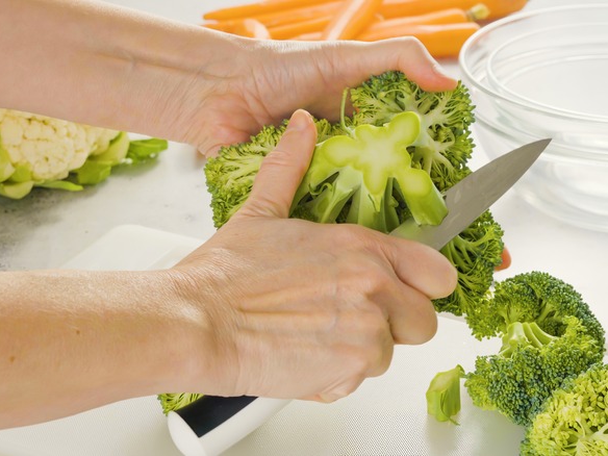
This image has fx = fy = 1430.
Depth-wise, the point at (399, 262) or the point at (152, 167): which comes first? point at (399, 262)
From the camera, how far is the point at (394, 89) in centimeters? 64.8
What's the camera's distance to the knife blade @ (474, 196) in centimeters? 62.5
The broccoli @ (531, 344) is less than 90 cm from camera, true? Yes
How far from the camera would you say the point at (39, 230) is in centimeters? 84.2
